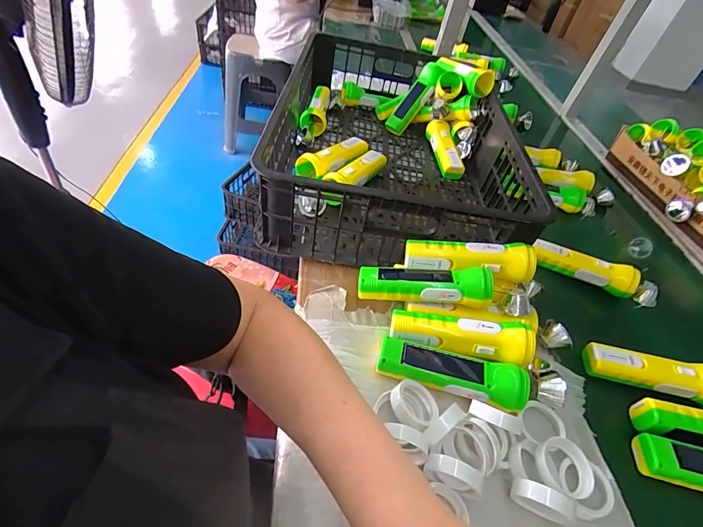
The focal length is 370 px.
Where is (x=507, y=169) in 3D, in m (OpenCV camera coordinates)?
(0.246, -0.148, 0.585)

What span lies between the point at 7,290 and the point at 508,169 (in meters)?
0.60

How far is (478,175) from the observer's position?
68.7cm

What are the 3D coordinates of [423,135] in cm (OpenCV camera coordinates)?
(14.7, -26.0, 75.3)

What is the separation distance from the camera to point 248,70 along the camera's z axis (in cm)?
123.8

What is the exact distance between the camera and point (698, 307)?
601mm

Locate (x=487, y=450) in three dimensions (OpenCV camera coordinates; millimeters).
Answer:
(130, 178, 355)

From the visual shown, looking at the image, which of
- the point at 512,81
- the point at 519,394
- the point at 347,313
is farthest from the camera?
the point at 512,81

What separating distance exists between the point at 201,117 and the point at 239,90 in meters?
0.52

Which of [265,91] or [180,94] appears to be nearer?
[265,91]

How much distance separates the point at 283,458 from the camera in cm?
35.3

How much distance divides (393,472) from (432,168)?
57.7 cm

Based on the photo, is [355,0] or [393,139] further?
[355,0]

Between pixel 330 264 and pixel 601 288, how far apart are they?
1.305ft

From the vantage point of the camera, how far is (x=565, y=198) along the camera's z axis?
0.64 meters

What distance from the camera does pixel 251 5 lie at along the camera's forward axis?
3.893 feet

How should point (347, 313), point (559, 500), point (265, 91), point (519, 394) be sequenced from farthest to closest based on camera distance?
point (265, 91), point (347, 313), point (519, 394), point (559, 500)

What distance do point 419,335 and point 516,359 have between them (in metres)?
0.11

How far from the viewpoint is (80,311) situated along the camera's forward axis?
180 mm

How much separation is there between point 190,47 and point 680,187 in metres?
2.26

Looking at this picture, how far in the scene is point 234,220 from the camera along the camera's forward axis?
1318 mm

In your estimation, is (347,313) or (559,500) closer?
(559,500)

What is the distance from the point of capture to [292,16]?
101.2cm
